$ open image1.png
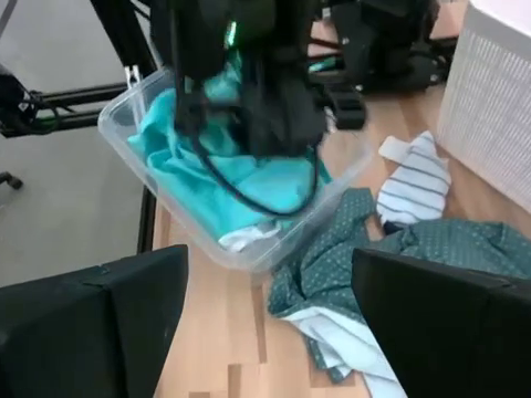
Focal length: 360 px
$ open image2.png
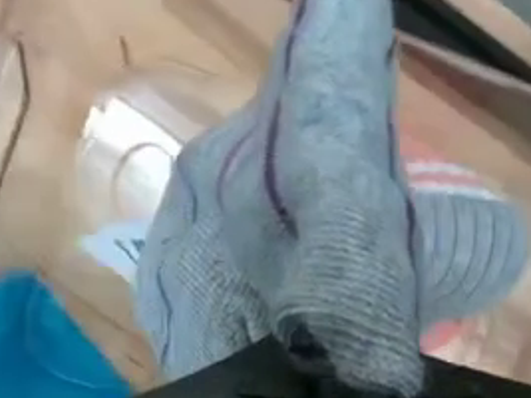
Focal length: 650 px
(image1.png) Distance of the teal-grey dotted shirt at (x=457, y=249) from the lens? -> Judging by eye, the teal-grey dotted shirt at (x=457, y=249) is 0.391m from the camera.
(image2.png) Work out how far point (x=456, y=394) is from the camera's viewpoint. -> The z-distance from the camera to point (x=456, y=394) is 0.067m.
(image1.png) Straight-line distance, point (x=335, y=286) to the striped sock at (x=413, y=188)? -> A string stretched from point (x=335, y=286) to the striped sock at (x=413, y=188) would measure 0.170m.
